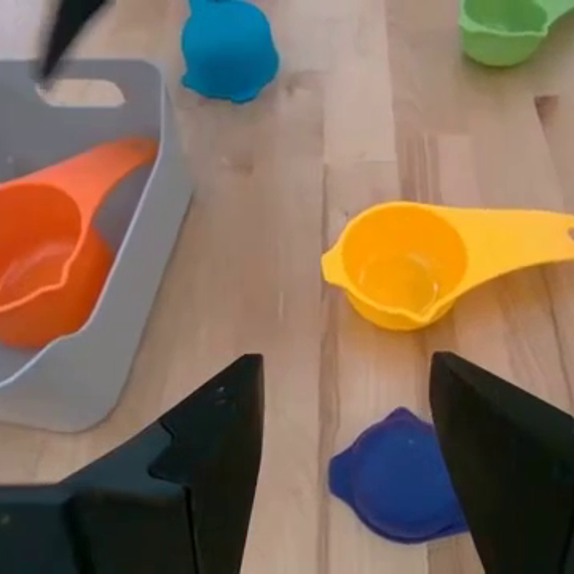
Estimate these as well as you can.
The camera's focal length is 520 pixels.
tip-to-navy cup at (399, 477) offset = Right: 0.030 m; down: 0.087 m; forward: 0.075 m
